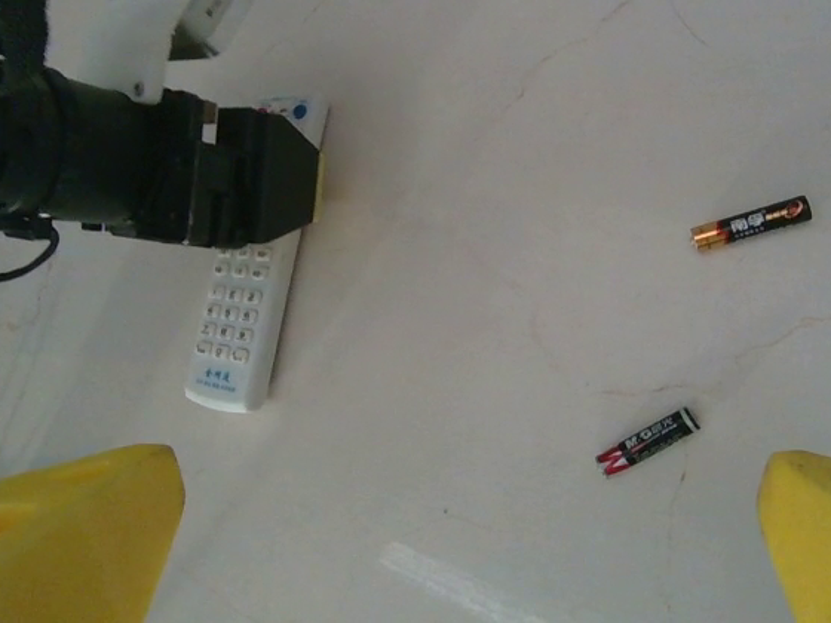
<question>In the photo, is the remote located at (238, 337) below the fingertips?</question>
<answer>no</answer>
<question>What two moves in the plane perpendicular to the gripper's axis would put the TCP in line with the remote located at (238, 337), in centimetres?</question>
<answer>left by 12.9 cm, down by 11.0 cm</answer>
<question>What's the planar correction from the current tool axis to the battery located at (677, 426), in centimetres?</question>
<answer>right by 8.0 cm, down by 8.2 cm</answer>
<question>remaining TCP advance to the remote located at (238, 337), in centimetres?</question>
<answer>20.3 cm</answer>
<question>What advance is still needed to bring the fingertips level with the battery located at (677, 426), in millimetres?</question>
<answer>103 mm</answer>
